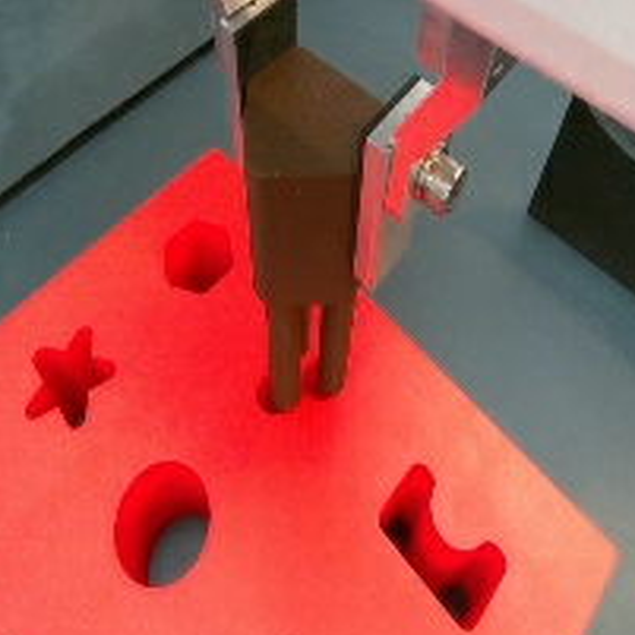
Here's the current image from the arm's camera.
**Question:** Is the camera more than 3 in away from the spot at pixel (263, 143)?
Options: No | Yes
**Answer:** Yes

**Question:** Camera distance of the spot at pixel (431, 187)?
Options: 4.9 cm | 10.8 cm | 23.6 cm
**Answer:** 10.8 cm

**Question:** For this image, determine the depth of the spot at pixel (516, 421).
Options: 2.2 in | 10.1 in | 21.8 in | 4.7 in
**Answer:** 10.1 in

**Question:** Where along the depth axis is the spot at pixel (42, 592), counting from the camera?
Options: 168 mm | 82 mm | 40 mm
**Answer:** 168 mm

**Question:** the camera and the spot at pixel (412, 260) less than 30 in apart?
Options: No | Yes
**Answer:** Yes

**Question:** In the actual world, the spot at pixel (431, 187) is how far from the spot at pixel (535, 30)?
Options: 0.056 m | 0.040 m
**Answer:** 0.040 m

